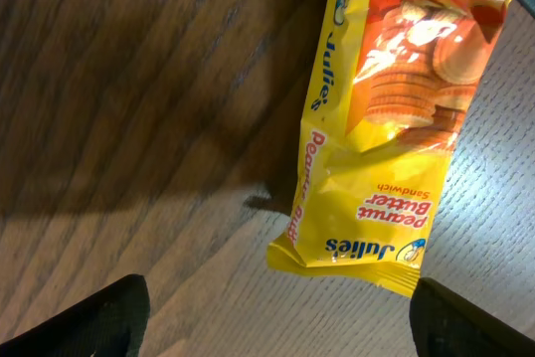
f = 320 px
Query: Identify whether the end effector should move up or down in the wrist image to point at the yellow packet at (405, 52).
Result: up
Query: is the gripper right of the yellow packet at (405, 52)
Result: no
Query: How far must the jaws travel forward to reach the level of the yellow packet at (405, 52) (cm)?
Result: around 2.0cm
